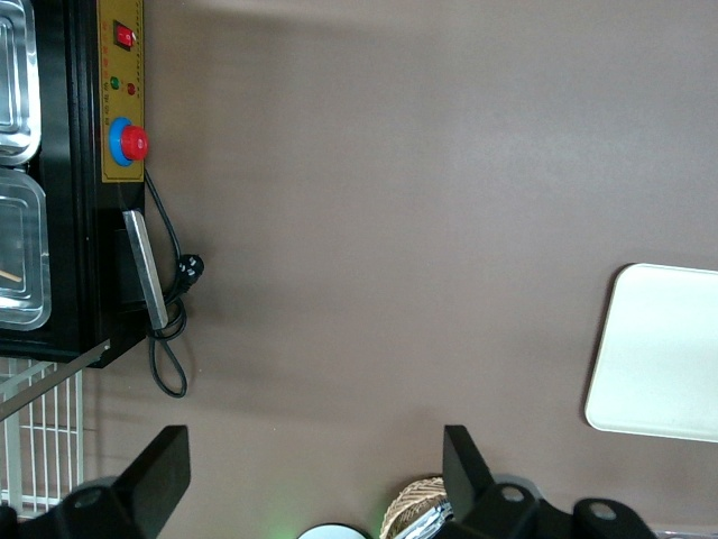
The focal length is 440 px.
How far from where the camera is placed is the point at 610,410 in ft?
2.081

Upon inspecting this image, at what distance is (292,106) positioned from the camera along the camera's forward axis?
1.842 ft

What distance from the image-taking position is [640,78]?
1.778 feet

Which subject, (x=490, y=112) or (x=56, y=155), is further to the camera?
(x=490, y=112)

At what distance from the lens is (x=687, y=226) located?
0.578 m

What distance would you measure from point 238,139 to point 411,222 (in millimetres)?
254

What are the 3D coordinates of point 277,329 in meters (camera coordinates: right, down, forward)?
(-0.122, 0.078, 0.630)

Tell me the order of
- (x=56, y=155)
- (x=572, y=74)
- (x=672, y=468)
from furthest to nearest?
(x=672, y=468)
(x=572, y=74)
(x=56, y=155)

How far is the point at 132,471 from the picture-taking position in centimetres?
10.8

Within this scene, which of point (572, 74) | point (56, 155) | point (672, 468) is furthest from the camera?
point (672, 468)

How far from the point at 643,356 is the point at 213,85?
695mm

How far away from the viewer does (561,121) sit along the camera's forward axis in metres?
0.555

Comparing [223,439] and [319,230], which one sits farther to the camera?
[223,439]

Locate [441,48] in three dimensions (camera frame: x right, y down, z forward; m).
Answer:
(0.099, -0.283, 0.541)

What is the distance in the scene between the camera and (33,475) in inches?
27.05

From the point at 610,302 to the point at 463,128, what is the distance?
1.034 feet

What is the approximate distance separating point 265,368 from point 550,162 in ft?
1.605

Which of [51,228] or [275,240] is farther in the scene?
[275,240]

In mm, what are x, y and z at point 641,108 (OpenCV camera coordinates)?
(355, -212, 549)

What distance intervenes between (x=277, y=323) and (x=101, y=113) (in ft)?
1.092

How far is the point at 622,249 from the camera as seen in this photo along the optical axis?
1.926 feet

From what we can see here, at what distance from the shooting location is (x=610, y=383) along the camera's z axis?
2.051ft

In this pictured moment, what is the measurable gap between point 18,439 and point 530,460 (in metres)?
0.763
